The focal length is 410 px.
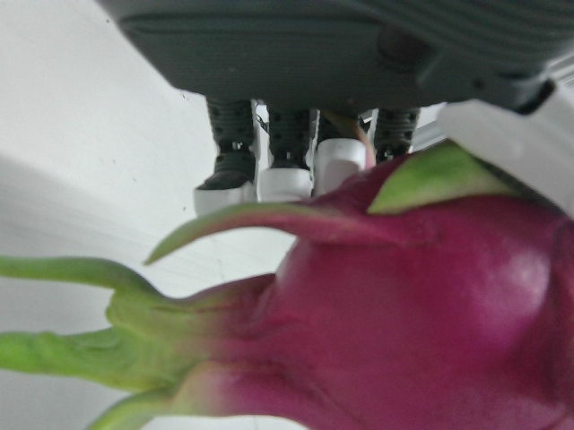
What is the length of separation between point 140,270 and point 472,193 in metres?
0.27

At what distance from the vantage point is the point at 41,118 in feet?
0.92

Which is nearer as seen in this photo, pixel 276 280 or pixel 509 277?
pixel 509 277

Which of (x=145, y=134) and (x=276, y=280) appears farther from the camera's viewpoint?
(x=145, y=134)

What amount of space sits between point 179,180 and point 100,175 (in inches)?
4.59

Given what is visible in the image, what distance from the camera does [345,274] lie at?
9.2cm

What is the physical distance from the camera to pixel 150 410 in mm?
109

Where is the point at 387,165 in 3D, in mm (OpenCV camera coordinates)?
(24, -11, 99)

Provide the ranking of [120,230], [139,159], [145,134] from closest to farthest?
[120,230] → [139,159] → [145,134]

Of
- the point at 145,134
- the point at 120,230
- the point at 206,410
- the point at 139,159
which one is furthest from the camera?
the point at 145,134

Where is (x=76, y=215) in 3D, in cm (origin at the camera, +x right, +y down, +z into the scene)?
(-13.9, 0.2, 27.2)

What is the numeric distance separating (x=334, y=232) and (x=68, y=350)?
0.316 ft

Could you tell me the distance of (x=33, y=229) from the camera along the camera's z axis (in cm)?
23.7

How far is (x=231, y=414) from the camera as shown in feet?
0.32

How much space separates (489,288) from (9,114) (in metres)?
0.28

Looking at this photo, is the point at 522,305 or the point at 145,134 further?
the point at 145,134

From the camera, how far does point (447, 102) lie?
0.08 meters

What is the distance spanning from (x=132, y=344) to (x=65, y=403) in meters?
0.13

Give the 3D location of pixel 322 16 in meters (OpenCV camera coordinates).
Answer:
(0.006, -0.035, 0.073)

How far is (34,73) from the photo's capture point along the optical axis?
0.955ft

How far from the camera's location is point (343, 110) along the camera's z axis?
0.357 feet

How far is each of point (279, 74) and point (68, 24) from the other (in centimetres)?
35.1

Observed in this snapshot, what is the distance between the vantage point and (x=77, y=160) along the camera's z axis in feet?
0.97
